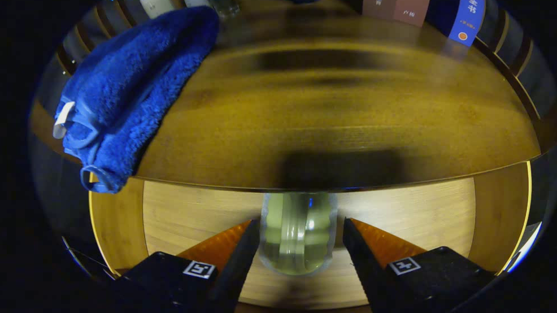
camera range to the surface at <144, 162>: 10.3 centimeters.
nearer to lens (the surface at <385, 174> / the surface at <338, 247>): The surface at <385, 174>.
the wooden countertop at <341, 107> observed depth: 8.7 centimeters.
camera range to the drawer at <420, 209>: 15.8 centimeters.
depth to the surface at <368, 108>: 8.4 centimeters.
